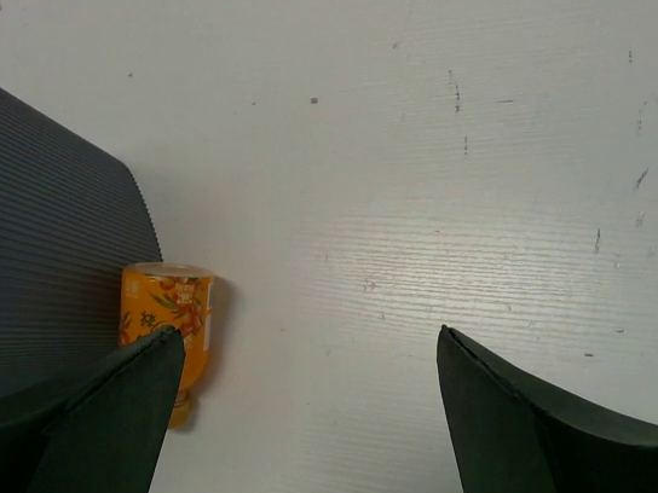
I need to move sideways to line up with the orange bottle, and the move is 10.5 centimetres left.
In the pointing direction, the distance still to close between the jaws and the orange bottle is 11.3 centimetres.
